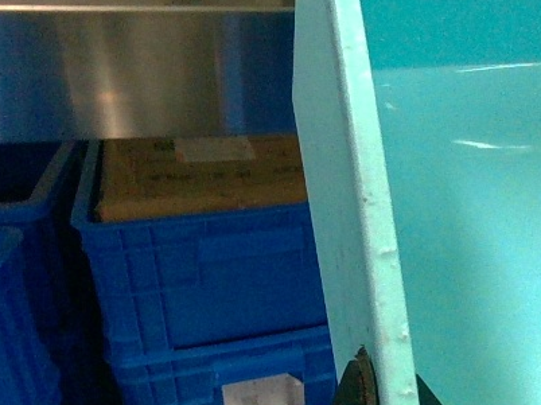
Q: Guess how far the brown carton seen at (202,172) is from the lens.
A: 689 millimeters
Q: What's farther from the viewpoint: the spot at pixel (532,357) or the spot at pixel (120,222)?
A: The spot at pixel (120,222)
Q: How far away does the spot at pixel (489,150) sit from the point where this was shot?
A: 180 millimeters
Q: How far does the brown carton seen at (202,172) sit from the spot at pixel (120,222)?
A: 153 millimeters
Q: Compute the depth of the spot at pixel (3,400) in camera coordinates.
A: 492 millimeters
Q: does the spot at pixel (485,150) sit further than 80 millimeters away from the lens
A: Yes
Q: Camera distance of the spot at pixel (259,256)?
A: 593 millimeters
Q: Could you estimate how far the spot at pixel (32,222) is from the camera?
A: 583 millimeters
